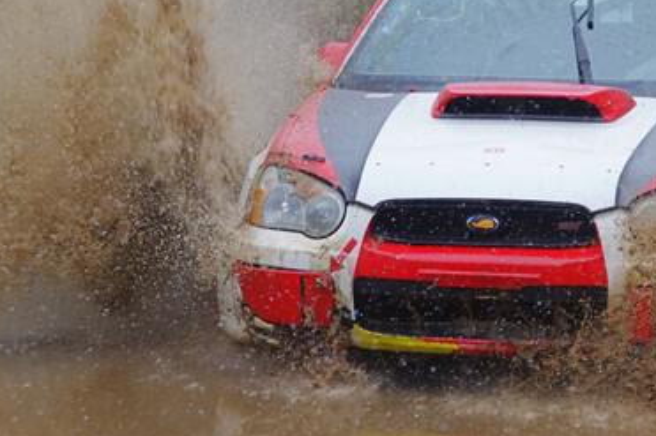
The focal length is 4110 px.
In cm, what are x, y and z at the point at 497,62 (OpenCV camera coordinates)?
(68, -62, 1645)

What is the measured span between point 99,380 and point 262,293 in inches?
38.2

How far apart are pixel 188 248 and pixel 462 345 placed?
3228 millimetres

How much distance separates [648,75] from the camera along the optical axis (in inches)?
629

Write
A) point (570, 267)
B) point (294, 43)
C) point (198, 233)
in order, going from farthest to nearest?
point (294, 43) > point (198, 233) > point (570, 267)

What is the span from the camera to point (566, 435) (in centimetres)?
1357

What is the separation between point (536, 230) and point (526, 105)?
1.14 meters

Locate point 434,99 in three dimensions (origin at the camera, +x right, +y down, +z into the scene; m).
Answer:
(0.41, -0.45, 15.78)

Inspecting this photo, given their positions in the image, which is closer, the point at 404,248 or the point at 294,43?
the point at 404,248

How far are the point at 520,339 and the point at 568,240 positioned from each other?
1.23ft

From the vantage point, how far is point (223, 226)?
52.3ft

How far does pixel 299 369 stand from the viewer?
49.6 feet

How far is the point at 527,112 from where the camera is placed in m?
15.2

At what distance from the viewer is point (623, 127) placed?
14.9 m

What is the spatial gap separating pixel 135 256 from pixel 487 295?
346cm

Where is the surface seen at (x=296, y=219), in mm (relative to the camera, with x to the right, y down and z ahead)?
(-114, 6, 14778)

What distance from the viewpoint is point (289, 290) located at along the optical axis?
14570 millimetres

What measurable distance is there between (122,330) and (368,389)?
7.16 ft

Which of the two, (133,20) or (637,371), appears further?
(133,20)

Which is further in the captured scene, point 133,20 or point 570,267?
point 133,20

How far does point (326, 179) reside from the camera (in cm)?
1474

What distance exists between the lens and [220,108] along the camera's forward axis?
18.2m

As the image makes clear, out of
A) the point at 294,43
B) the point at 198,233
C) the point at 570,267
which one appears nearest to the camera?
the point at 570,267
